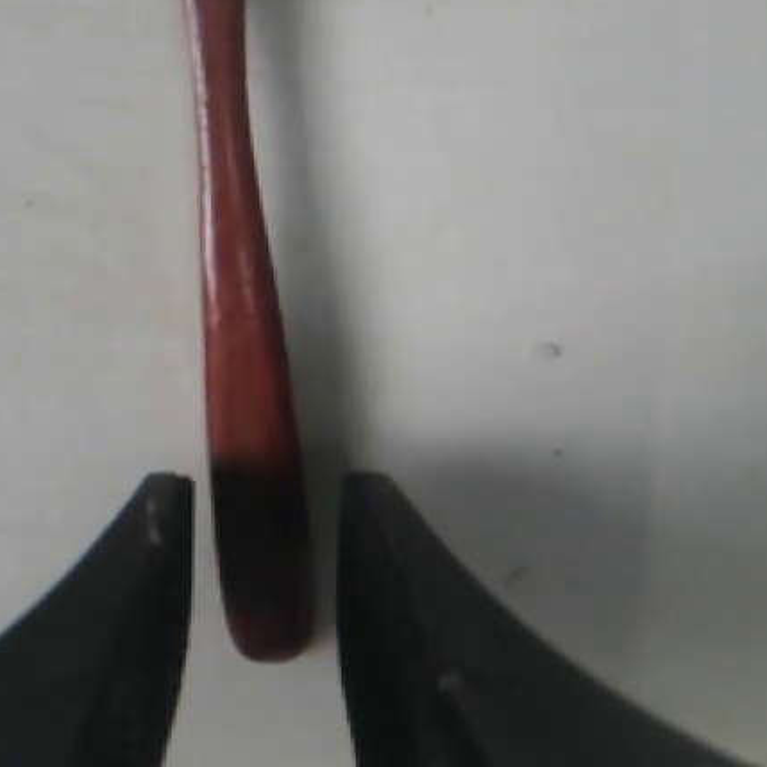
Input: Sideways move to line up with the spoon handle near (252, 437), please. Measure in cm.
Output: 0.3 cm left
